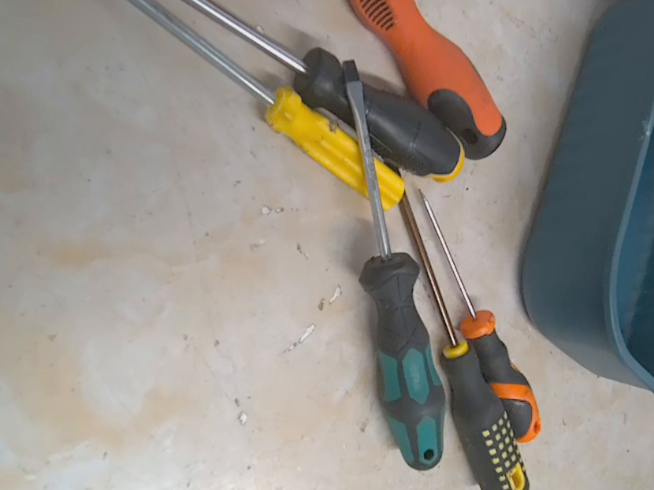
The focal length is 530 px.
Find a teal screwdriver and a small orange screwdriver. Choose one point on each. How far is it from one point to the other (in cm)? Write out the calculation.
Teal screwdriver: at (388, 273), depth ≈ 22.7 cm
Small orange screwdriver: at (510, 385), depth ≈ 28.3 cm
Gap across the image ≈ 8.6 cm
Depth gap = 28.3 − 22.7 = 5.6 cm
Distance = √(gap across the image² + depth gap²) = √(8.6² + 5.6²) = 10.3 cm
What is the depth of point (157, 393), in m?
0.192
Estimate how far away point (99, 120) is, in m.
0.173
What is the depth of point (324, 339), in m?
0.237
